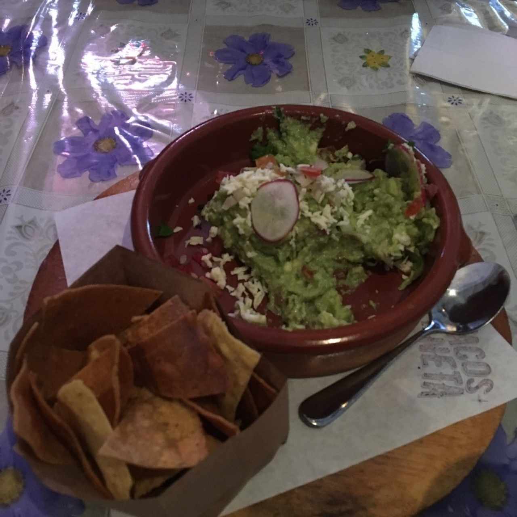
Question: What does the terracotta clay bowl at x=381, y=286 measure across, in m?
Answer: 0.172 m

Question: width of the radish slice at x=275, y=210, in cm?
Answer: 2.6 cm

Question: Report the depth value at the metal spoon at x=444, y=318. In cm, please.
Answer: 39.6 cm

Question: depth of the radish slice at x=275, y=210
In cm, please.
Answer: 39.9 cm

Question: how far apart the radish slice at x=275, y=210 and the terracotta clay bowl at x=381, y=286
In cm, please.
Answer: 7.3 cm

